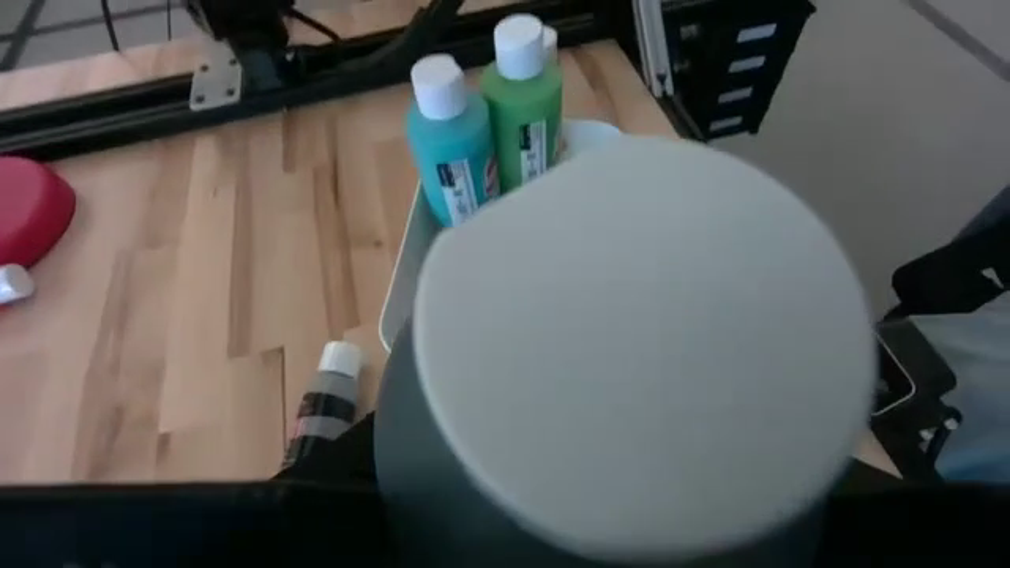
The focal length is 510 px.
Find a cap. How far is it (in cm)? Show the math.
Position in the image: (521, 29)
Opposite edges: (494, 47), (543, 47)
Size in pixels = 543 - 494 = 49 px
Real size ≈ 2.8 cm
Depth = focal length * real size / size in pixels = 510 * 2.8 / 49 = 29.1 cm
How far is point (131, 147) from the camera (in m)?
0.506
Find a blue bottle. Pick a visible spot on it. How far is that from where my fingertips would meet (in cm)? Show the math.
Where the fingertips would meet: pixel (556, 378), depth ≈ 11.0 cm
Blue bottle: pixel (447, 115), depth ≈ 27.5 cm
Forward = object depth - fingertip depth = 27.5 - 11.0 = 16.5 cm
Right of the fingertips ≈ -4.4 cm
Down from the fingertips ≈ -11.2 cm
Total distance = sqrt(forward^2 + right^2 + down^2) = sqrt(16.5^2 + (-4.4)^2 + (-11.2)^2) = 20.4 cm
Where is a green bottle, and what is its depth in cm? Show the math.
Position in the image: (521, 79)
Opposite edges: (489, 107), (560, 93)
Size in pixels = sqrt((560 - 489)^2 + (107 - 93)^2) = 72 px
Real size ≈ 4.3 cm
Depth = focal length * real size / size in pixels = 510 * 4.3 / 72 = 30.5 cm
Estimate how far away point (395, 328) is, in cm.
28.8
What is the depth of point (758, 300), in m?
0.053
